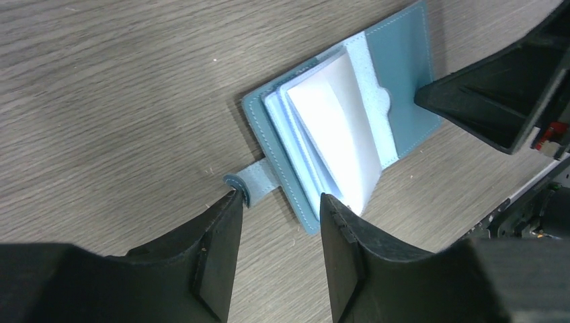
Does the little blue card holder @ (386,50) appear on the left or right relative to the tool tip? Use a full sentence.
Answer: Aligning the TCP with the little blue card holder @ (386,50) requires a shift to the right.
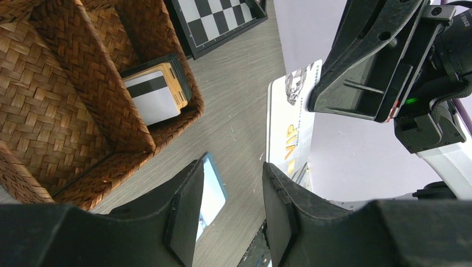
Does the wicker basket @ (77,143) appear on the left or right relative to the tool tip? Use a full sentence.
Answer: Aligning the TCP with the wicker basket @ (77,143) requires a shift to the left.
